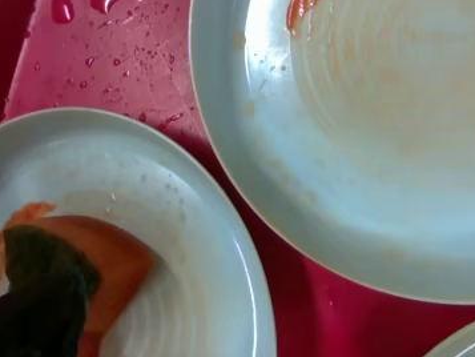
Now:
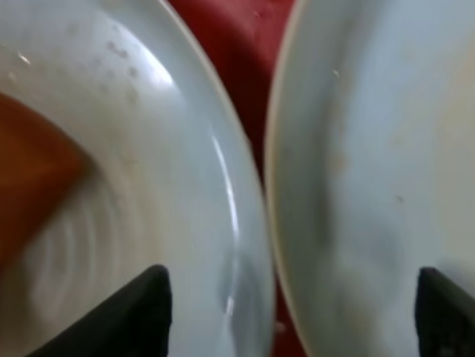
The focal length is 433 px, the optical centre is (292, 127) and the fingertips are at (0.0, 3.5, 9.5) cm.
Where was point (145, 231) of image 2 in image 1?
[195, 301]
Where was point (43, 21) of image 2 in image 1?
[126, 174]
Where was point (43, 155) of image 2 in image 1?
[133, 257]
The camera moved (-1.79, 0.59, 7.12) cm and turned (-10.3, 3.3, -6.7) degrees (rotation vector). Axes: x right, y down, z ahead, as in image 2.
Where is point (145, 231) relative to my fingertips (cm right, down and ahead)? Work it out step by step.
Same point in image 1: (195, 301)
Lens distortion: small
With the camera's turn undone = (195, 301) rotated by (10.3, -3.3, 6.7) degrees = (159, 205)
Disparity in y = 205 - 231 = -26 px
Pixels from centre = 205 - 127 = 78 px
Depth = (focal length × move down - pixels from centre × move ahead) / disparity = (433 × 0.59 - 78 × 7.12) / (-26) = (255.47 - 555.36) / (-26) = -299.89 / (-26) = 11.5 cm
Right of the camera = (x - centre x) × depth / focal length = (145 - 292) × 11.5 / 433 = -3.9 cm
Down from the camera = (y - centre y) × depth / focal length = (231 - 127) × 11.5 / 433 = 2.8 cm
Offset = (right, down, depth) - fingertips = (-3.9, 2.8, 11.5) - (0.0, 3.5, 9.5) = (-3.9, -0.7, 2.0) cm
Between the fingers? no
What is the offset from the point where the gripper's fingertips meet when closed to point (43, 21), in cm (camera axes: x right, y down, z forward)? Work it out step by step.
Same point in image 1: (126, 174)
Lens distortion: small
With the camera's turn undone = (126, 174) rotated by (10.3, -3.3, 6.7) degrees = (97, 75)
Disparity in x = 97 - 43 = 54 px
Pixels from centre = 97 - 292 = -195 px
Depth = (focal length × move right - pixels from centre × move ahead) / disparity = (433 × (-1.79) - (-195) × 7.12) / 54 = (-775.07 - (-1388.4)) / 54 = 613.33 / 54 = 11.4 cm
Right of the camera = (x - centre x) × depth / focal length = (43 - 292) × 11.4 / 433 = -6.6 cm
Down from the camera = (y - centre y) × depth / focal length = (21 - 127) × 11.4 / 433 = -2.8 cm
Offset = (right, down, depth) - fingertips = (-6.6, -2.8, 11.4) - (0.0, 3.5, 9.5) = (-6.6, -6.3, 1.9) cm
Between the fingers? no
